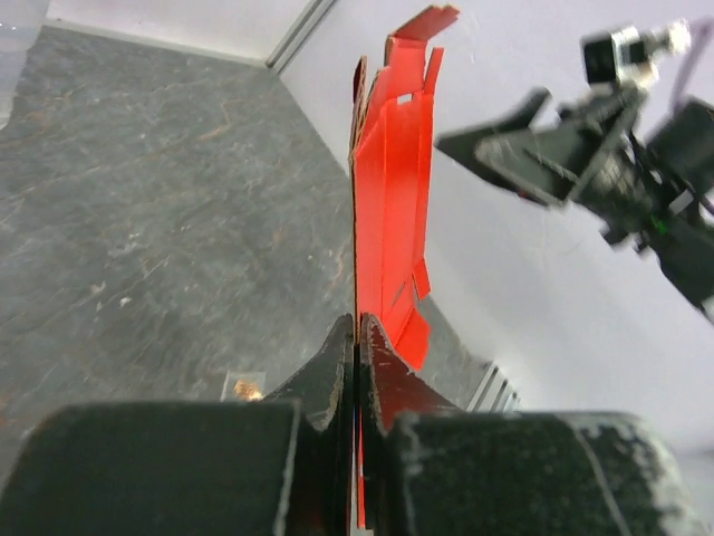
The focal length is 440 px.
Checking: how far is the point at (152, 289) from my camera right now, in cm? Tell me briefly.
The point at (152, 289) sits 42.4 centimeters from the camera.
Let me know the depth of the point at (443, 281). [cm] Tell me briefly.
Seen from the camera, the point at (443, 281) lies at a depth of 82.6 centimeters.
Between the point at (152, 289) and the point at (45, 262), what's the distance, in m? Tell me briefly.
Taking depth into account, the point at (152, 289) and the point at (45, 262) are 0.089 meters apart.
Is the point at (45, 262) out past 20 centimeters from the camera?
yes
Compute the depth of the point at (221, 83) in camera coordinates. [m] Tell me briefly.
From the lens, the point at (221, 83) is about 0.691 meters away.
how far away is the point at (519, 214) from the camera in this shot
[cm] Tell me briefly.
In this image, the depth of the point at (519, 214) is roughly 73.3 centimeters.
